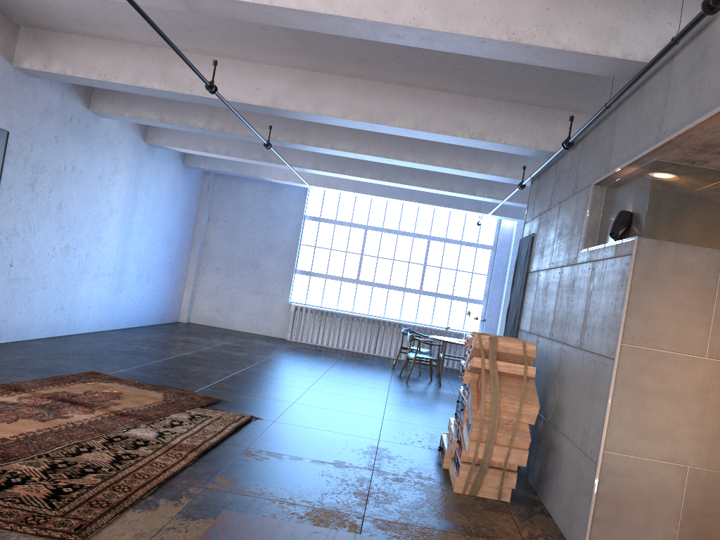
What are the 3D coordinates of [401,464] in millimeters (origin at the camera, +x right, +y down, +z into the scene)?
(140, 1638, 5640)

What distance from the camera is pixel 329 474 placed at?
197 inches

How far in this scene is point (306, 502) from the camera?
428 cm

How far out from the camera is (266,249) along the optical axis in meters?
14.9

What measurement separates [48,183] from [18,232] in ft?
2.87

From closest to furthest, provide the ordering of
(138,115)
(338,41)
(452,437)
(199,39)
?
1. (452,437)
2. (338,41)
3. (199,39)
4. (138,115)

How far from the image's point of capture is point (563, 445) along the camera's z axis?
4.87 metres

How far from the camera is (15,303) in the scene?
8.41m

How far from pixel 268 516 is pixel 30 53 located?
665 cm

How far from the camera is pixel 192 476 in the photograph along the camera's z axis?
4.42 m

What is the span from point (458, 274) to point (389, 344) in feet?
7.69

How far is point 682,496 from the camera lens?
3991 mm

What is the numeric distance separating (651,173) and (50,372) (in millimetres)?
6461

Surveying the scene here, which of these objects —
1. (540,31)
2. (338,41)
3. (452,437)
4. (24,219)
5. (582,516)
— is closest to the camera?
(582,516)

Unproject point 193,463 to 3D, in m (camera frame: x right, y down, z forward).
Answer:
(-1.45, 1.36, 4.70)

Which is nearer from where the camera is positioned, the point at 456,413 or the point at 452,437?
the point at 452,437

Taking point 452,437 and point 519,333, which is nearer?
point 452,437

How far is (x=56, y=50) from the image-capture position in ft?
24.8

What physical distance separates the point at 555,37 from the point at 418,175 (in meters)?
6.72

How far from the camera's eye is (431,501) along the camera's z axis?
15.6 feet

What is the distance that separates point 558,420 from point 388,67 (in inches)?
164

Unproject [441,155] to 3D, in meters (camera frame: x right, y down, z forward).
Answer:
(0.81, -1.90, 9.21)

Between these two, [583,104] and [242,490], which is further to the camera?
[583,104]
